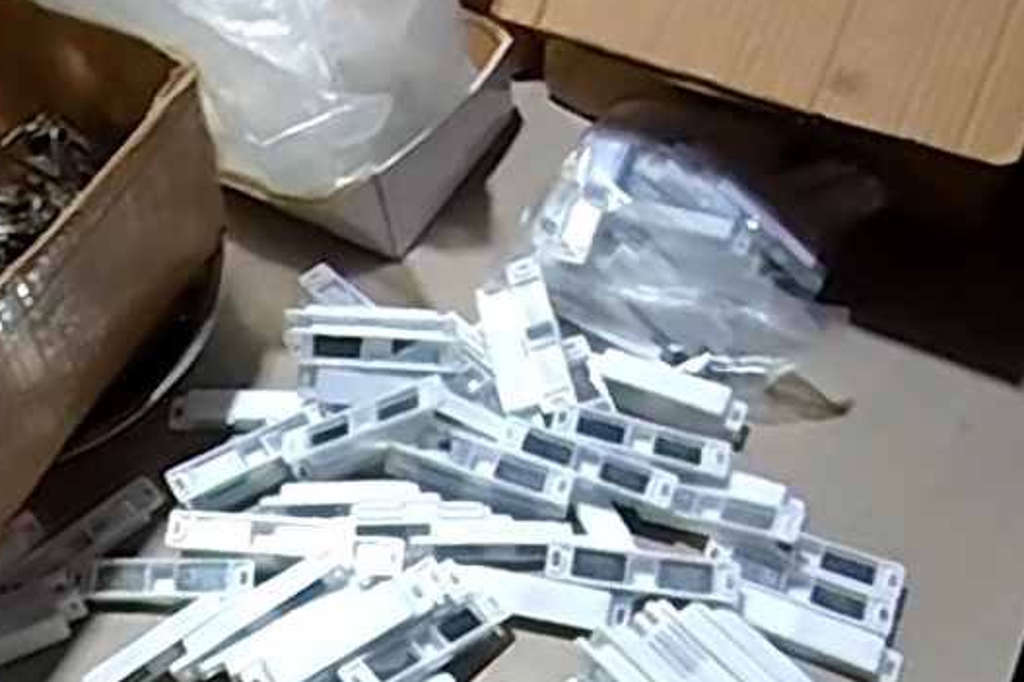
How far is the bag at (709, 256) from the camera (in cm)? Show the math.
Edges: (527, 239), (852, 402)
Actual size ~ 20.8 cm
Size in pixels = sqrt((852 - 527)**2 + (402 - 239)**2) = 364 px
Focal length ~ 1230 px
Depth = focal length * actual size / size in pixels = 1230 * 20.8 / 364 = 70.3 cm
